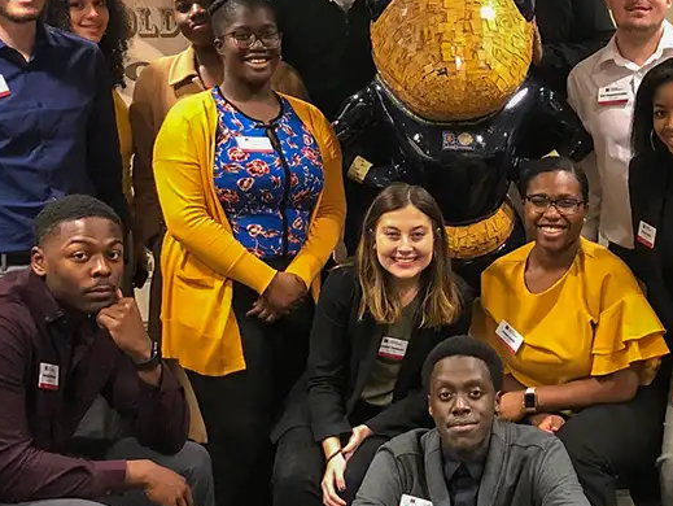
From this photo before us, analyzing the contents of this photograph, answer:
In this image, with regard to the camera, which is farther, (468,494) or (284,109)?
(284,109)

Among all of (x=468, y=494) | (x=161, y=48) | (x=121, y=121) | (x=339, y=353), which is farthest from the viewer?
(x=161, y=48)

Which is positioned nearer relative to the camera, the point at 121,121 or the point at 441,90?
the point at 441,90

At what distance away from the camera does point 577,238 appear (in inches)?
103

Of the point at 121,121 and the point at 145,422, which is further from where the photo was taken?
the point at 121,121

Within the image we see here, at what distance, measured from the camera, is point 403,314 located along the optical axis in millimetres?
2549

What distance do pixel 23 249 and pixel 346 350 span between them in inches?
30.1

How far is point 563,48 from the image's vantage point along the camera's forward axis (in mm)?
2986

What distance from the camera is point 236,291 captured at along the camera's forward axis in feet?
8.95

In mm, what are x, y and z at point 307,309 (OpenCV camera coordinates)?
(-65, 136, 2765)

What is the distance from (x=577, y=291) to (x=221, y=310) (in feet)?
2.72

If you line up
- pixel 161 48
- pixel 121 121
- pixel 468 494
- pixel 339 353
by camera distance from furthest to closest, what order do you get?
pixel 161 48
pixel 121 121
pixel 339 353
pixel 468 494

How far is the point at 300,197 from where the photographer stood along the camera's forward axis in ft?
8.93

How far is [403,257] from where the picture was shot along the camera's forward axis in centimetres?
247

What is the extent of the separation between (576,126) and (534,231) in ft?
0.94

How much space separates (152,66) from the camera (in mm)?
3271

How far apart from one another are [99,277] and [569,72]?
1.38m

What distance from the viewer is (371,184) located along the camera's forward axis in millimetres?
2696

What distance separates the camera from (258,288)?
2.67 meters

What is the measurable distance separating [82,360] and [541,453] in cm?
92

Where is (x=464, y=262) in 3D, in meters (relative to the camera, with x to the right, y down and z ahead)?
(0.31, 0.02, 2.69)

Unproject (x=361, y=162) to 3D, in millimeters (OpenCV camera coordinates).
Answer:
(61, -214, 2716)

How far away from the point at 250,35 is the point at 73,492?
42.1 inches
